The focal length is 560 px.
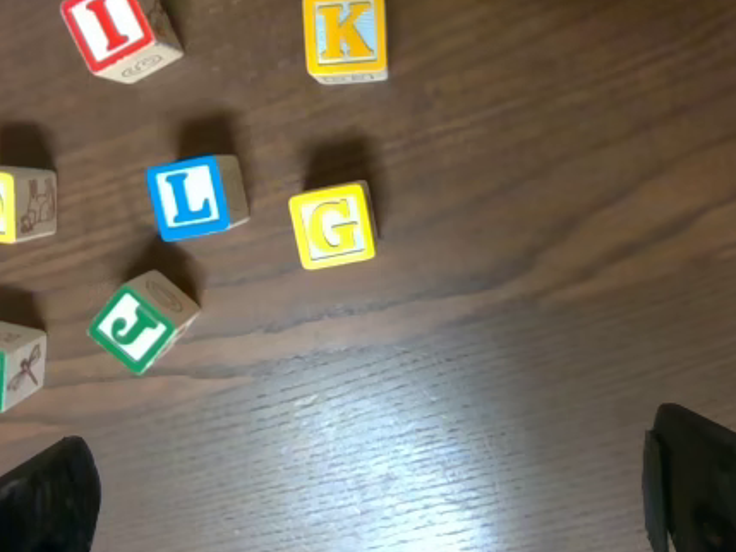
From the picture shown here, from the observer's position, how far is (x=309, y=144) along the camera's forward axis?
24.3 cm

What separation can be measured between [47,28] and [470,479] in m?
0.285

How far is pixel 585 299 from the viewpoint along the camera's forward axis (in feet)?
0.821

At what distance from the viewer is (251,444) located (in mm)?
276

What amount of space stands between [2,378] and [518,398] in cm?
23.5

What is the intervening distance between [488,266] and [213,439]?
0.158 m

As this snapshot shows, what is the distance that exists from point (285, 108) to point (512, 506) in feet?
0.708

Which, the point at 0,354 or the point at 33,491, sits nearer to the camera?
the point at 33,491

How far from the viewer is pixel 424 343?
0.259 meters

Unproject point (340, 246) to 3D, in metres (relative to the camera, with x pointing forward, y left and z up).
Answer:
(0.221, 0.011, 0.012)

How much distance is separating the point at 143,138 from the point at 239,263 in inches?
2.79

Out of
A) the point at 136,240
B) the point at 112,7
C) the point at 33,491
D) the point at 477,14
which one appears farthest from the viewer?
the point at 136,240

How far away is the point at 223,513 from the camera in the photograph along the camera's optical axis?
0.935 feet

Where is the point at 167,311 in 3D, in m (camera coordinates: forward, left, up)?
(0.237, 0.086, -0.015)

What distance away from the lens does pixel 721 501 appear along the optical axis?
3.12 inches

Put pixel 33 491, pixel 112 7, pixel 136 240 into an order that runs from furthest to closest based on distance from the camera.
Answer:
1. pixel 136 240
2. pixel 112 7
3. pixel 33 491

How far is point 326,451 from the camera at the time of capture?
0.899 ft

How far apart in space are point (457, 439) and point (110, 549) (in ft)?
0.637

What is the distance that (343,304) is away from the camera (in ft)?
0.845

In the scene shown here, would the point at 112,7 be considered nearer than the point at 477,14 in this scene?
Yes

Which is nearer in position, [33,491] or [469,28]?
[33,491]

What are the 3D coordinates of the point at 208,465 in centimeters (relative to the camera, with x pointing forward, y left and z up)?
(28.0, 8.0, -9.6)

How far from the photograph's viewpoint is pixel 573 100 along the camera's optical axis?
0.233 m
